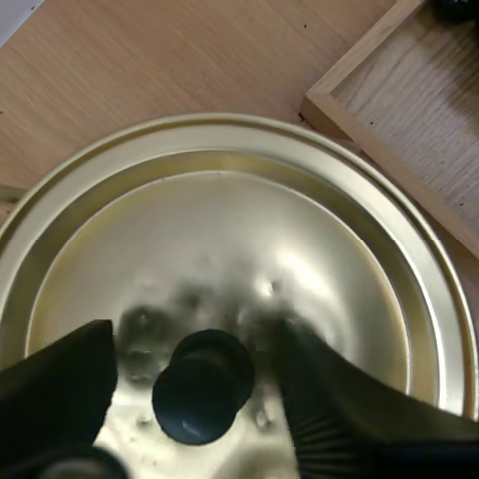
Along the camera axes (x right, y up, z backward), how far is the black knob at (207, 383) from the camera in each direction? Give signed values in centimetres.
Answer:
(-0.7, -3.8, -9.9)
